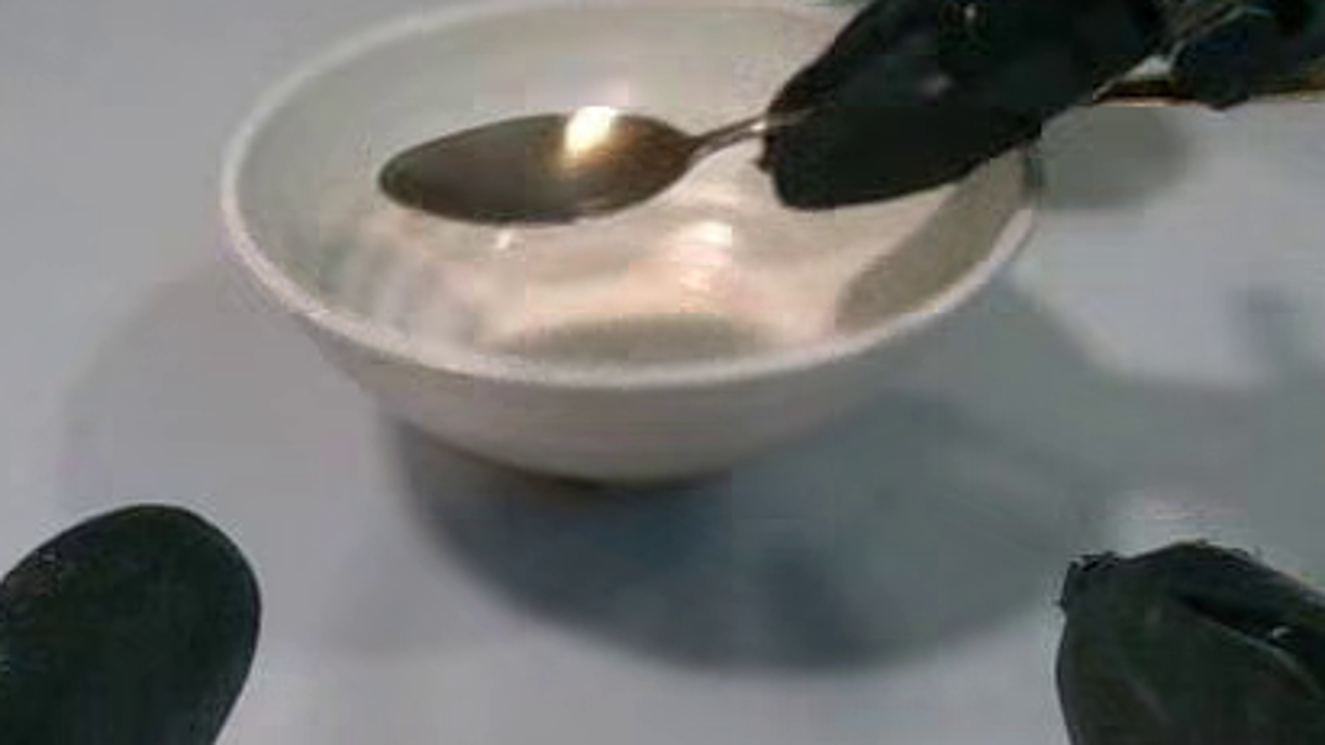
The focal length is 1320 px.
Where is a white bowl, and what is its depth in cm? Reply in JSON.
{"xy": [672, 337], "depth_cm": 31.6}
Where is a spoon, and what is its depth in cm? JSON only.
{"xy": [543, 169], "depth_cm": 31.5}
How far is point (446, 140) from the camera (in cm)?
32.0
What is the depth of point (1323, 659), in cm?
7.7
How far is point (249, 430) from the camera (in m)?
0.31
